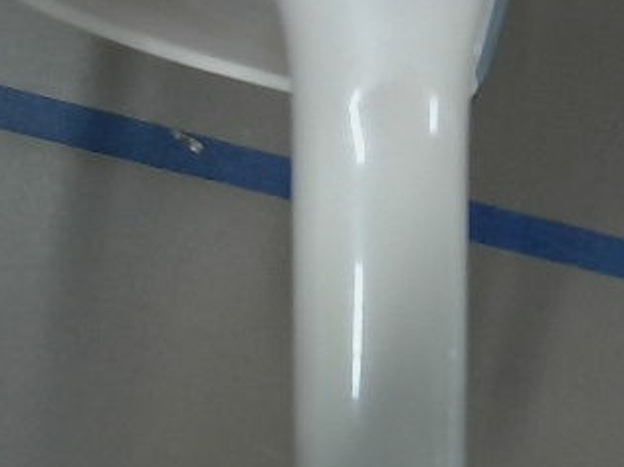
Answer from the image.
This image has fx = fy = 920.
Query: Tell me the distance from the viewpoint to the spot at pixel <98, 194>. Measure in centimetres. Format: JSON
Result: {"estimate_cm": 21.3}
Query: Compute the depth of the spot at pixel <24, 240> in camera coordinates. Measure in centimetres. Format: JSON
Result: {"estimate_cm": 21.5}
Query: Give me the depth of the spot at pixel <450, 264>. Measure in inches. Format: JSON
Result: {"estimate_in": 5.1}
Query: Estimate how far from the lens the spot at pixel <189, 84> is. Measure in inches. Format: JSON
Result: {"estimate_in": 8.1}
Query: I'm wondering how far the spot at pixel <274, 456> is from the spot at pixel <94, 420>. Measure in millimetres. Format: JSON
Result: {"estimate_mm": 47}
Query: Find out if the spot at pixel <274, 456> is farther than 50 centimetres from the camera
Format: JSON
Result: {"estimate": false}
